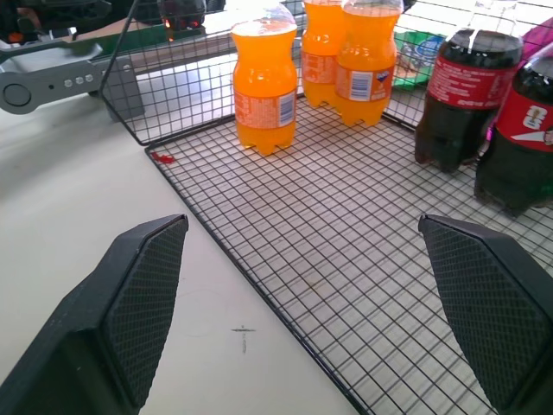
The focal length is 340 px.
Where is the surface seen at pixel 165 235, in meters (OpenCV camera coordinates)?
(-0.026, 0.007, 0.084)

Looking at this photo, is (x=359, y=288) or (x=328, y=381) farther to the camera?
(x=359, y=288)

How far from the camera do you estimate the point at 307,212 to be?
0.968 ft

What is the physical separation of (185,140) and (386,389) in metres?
0.31

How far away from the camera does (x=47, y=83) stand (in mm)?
351

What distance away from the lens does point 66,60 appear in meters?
0.36

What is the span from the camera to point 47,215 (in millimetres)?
294

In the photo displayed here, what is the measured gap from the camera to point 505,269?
0.07 metres

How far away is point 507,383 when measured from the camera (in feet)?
0.22

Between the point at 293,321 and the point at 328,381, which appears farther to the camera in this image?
the point at 293,321

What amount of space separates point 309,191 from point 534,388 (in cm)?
25.8

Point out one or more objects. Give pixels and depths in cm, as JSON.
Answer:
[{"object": "grid floor", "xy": [346, 251], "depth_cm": 26.3}]

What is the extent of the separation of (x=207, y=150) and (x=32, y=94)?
18.6 centimetres

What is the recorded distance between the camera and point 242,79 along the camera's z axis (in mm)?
308

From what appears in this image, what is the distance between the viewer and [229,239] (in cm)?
27.2

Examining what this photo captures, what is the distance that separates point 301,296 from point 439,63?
21.4cm

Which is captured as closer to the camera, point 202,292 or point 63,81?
point 202,292

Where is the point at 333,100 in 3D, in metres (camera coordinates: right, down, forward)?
(0.076, -0.130, 0.425)
